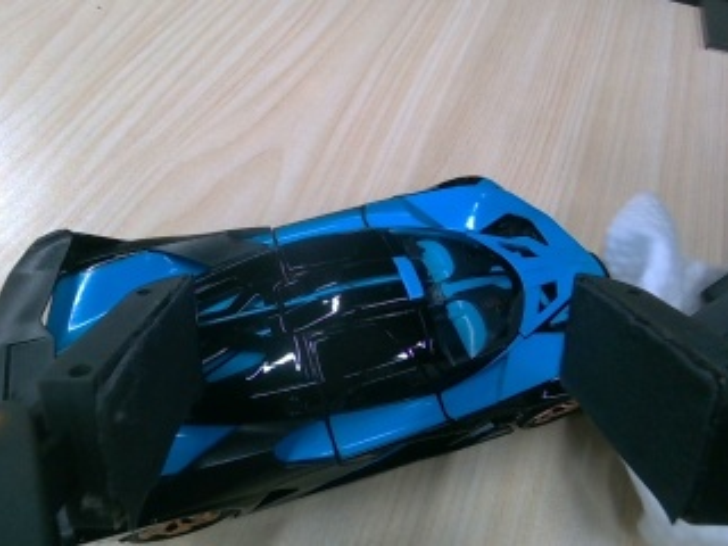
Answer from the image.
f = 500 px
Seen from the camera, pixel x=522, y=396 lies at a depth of eleven centimetres.
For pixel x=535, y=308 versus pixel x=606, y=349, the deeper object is pixel x=535, y=308.
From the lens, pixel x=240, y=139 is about eighteen centimetres away.
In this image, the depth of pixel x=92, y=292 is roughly eleven centimetres.
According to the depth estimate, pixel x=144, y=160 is seventeen centimetres from the camera.
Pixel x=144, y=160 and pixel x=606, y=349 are sixteen centimetres apart.
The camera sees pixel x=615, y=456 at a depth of thirteen centimetres.
